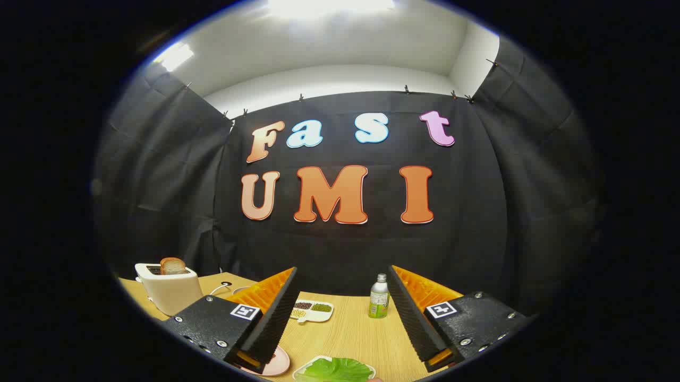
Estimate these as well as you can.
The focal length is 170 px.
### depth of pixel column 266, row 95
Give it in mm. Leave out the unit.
1273

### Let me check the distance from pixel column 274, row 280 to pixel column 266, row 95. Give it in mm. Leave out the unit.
1817

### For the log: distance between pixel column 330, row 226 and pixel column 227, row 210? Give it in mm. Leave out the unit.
768

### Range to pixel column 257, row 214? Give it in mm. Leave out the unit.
944

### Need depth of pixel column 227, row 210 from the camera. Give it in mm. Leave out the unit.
1008

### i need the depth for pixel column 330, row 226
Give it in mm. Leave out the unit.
835

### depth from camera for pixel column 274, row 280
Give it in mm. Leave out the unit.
114

